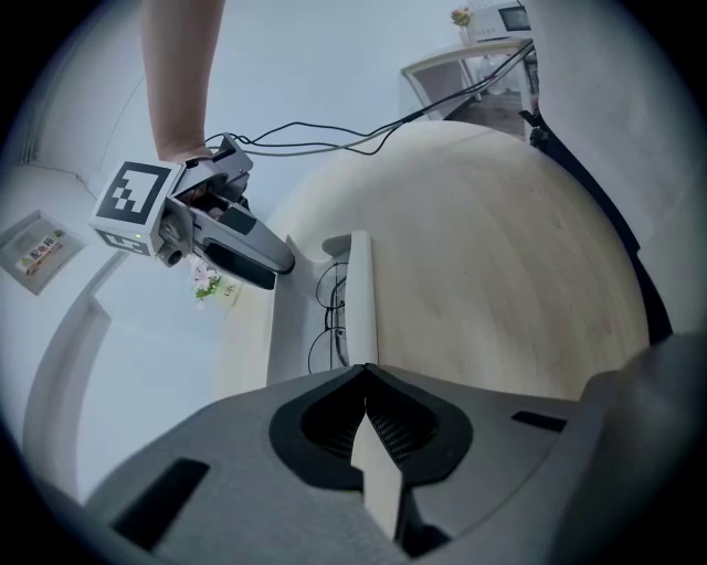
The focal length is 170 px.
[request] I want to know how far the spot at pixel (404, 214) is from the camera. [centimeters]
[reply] 16.0 cm, roughly.
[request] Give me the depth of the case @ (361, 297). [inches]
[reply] Depth: 5.4 in.
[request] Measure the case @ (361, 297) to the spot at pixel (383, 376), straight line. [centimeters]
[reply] Around 6.7 cm, point to point.
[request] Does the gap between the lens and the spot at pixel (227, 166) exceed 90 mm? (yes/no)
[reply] Yes.
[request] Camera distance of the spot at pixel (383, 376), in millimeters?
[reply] It's about 86 mm away.
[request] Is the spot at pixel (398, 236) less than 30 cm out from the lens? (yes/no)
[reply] Yes.
